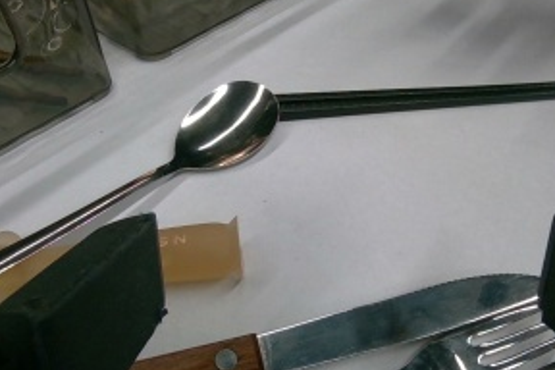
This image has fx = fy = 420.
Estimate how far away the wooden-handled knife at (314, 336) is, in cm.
12.1
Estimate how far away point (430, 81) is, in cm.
22.6
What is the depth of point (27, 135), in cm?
17.2
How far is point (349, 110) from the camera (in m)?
0.200
